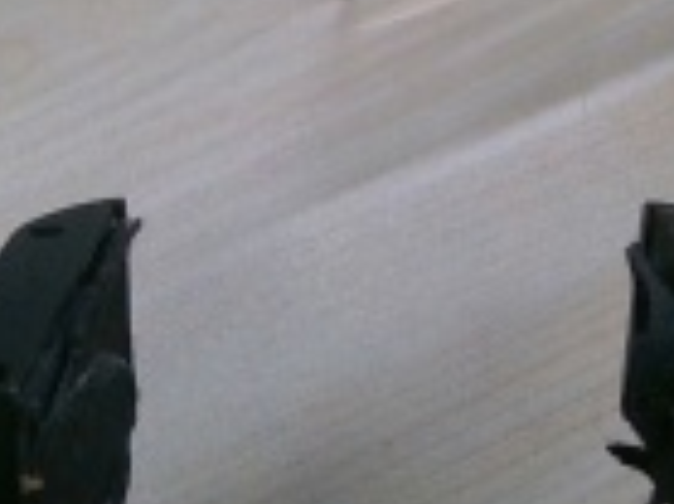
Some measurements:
- Which is nearest the camera out of pixel column 511, row 375 and pixel column 26, row 370?
= pixel column 26, row 370
- depth of pixel column 574, row 351
(in cm)
= 15
- Which one's nearer, pixel column 627, row 278 or pixel column 46, row 404?
= pixel column 46, row 404
- How far apart, point to point, are pixel column 511, row 375 and pixel column 46, row 404? (in cm)
= 9
- What's the depth to pixel column 307, row 84? (in cm)
= 17
